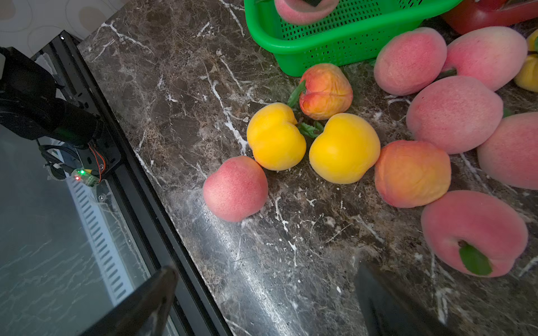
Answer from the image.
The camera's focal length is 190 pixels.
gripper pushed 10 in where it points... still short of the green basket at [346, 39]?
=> No.
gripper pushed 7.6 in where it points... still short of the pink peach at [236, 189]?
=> No.
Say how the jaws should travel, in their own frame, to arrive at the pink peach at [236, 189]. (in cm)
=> The hand-frame displacement from the fingertips to the pink peach at [236, 189] is 3.8 cm left, 3.2 cm down and 12.1 cm forward.
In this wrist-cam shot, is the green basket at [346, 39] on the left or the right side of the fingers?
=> Should be right.
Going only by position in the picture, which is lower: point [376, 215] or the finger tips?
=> In the picture, the finger tips appear lower than point [376, 215].
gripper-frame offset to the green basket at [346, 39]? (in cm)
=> You'd move 8.9 cm right, 11.4 cm up and 19.5 cm forward.
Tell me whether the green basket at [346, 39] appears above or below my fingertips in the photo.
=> In the photo, the green basket at [346, 39] is above the fingertips.
